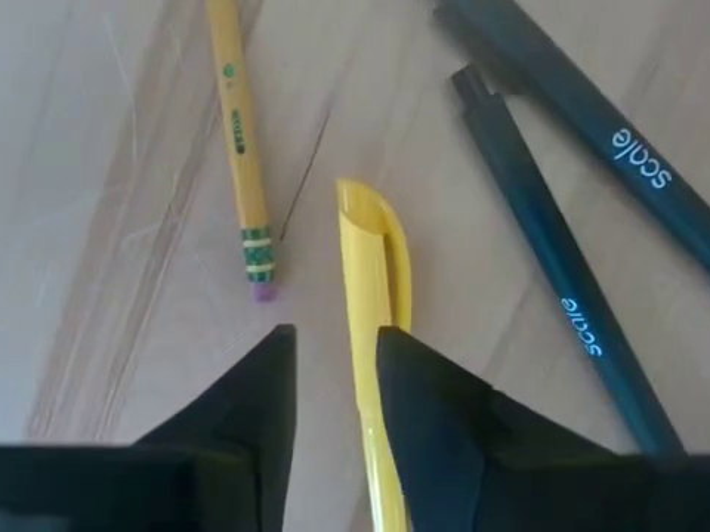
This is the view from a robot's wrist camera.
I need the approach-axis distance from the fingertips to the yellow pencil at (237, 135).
About 0.027 m.
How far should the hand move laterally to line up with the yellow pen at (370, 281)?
0.008 m to the right.
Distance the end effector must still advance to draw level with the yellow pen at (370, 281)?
About 0.010 m.
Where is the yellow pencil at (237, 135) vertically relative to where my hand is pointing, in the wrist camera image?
0.045 m up.
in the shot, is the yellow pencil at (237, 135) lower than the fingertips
No.
